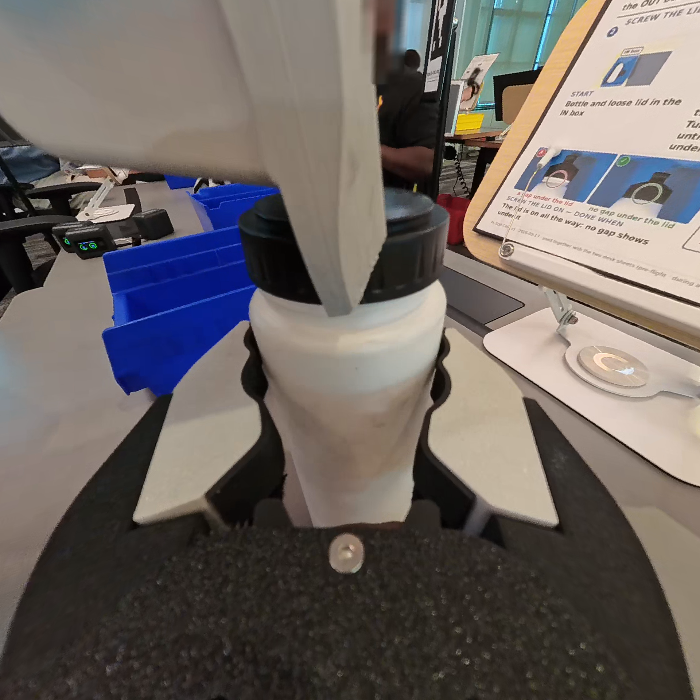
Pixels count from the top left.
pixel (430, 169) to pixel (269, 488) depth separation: 945 millimeters
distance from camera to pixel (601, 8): 236 millimeters
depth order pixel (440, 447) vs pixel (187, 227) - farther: pixel (187, 227)
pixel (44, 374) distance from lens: 357 millimeters
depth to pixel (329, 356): 84 millimeters
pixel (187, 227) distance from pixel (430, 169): 815 millimeters
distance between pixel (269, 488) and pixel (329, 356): 38 millimeters
